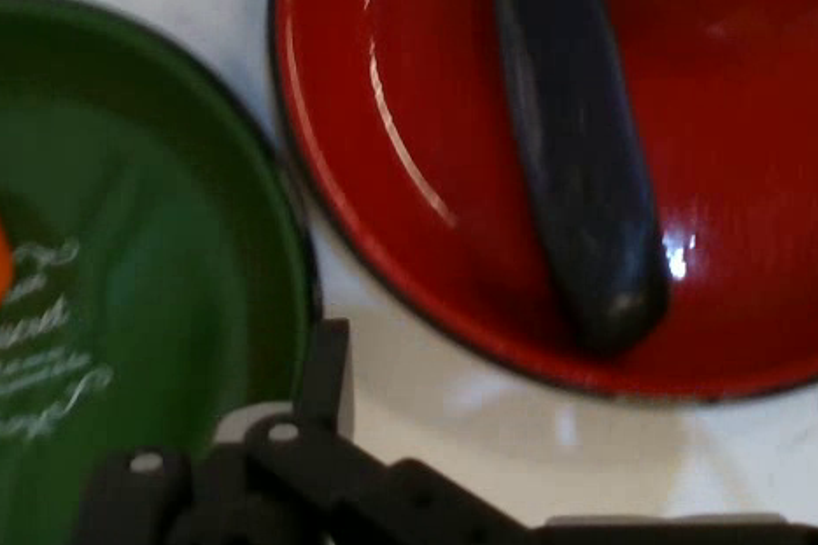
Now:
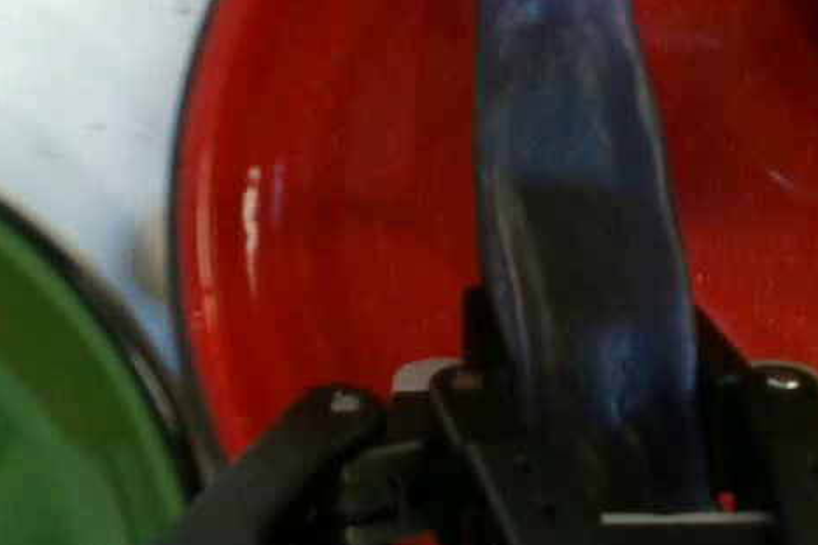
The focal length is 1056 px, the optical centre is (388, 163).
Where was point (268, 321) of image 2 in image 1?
[339, 100]
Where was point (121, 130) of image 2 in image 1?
[233, 0]
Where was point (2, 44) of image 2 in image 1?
out of view
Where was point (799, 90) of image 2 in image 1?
out of view
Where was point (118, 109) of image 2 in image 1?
out of view
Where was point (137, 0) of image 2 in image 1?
out of view
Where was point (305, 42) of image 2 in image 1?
out of view
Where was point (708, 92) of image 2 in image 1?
out of view
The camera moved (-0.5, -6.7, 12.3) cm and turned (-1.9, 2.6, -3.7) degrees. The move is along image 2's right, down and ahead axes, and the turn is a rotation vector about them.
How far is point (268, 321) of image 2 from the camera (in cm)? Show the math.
In image 1: (339, 100)
Lens distortion: small
With the camera's turn undone = (339, 100) rotated by (1.9, -2.6, 3.7) degrees = (296, 60)
Parallax in y = 60 - 321 = -261 px
Pixels from centre = 60 - 163 = -103 px
Depth = (focal length * move down - pixels from centre * move ahead) / parallax = (1056 * (-6.7) - (-103) * 12.3) / (-261) = (-7075.2 - (-1266.9)) / (-261) = -5808.3 / (-261) = 22.3 cm
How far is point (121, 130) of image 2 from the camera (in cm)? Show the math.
In image 1: (233, 0)
Lens distortion: small
With the camera's turn undone = (233, 0) rotated by (1.9, -2.6, 3.7) degrees = (195, -49)
Parallax in y = -49 - 130 = -179 px
Pixels from centre = -49 - 163 = -212 px
Depth = (focal length * move down - pixels from centre * move ahead) / parallax = (1056 * (-6.7) - (-212) * 12.3) / (-179) = (-7075.2 - (-2607.6)) / (-179) = -4467.6 / (-179) = 25.0 cm
